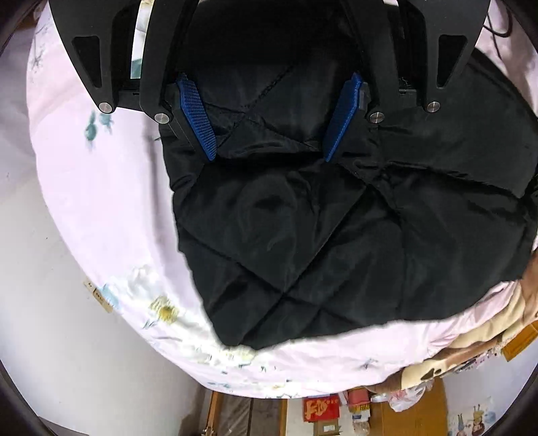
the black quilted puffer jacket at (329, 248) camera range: 11.5 centimetres
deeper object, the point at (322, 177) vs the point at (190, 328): the point at (190, 328)
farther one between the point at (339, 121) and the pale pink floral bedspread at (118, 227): the pale pink floral bedspread at (118, 227)
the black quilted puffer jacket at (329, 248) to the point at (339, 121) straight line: 7.0 centimetres
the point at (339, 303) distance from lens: 11.7 centimetres
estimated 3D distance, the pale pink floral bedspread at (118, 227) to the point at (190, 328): 19.2 centimetres
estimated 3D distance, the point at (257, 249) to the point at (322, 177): 5.5 centimetres
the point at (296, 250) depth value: 11.5 centimetres
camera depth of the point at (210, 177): 11.5 centimetres
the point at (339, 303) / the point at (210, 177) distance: 11.0 centimetres
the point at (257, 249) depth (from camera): 11.6 centimetres
